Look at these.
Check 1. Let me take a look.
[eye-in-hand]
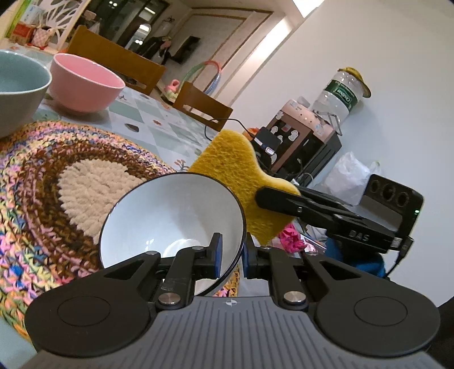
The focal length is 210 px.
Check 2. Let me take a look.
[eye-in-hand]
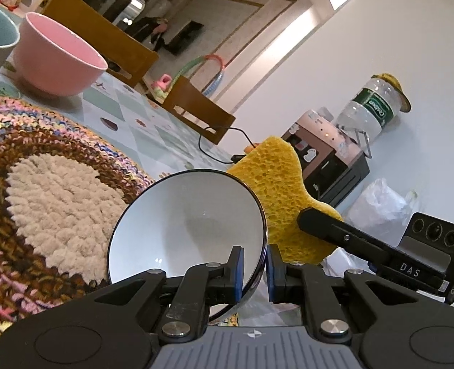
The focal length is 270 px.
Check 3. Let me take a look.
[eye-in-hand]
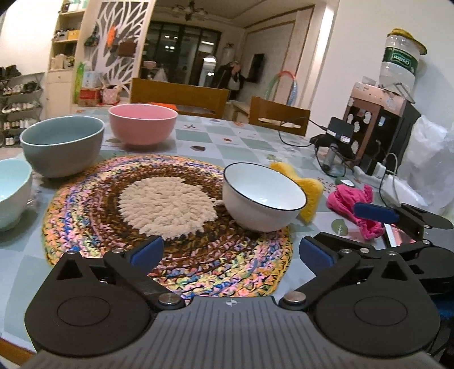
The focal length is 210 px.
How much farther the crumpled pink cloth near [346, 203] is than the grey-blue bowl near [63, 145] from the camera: 6.5 inches.
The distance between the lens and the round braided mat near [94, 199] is 9.7 inches.
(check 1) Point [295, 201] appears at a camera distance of 7.3 inches.
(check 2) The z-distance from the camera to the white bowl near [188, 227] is 7.1 inches.
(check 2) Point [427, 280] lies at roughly 6.5 inches from the camera.
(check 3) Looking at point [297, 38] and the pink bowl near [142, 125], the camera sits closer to the pink bowl near [142, 125].
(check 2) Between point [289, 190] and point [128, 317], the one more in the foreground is point [128, 317].
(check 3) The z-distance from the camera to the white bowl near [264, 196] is 12.0 inches.
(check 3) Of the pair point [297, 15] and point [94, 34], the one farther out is point [297, 15].
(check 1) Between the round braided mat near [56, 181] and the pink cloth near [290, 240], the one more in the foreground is the round braided mat.
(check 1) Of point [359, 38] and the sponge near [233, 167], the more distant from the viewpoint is point [359, 38].
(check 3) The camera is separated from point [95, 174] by 11.6 inches.
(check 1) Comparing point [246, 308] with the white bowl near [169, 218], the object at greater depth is the white bowl near [169, 218].
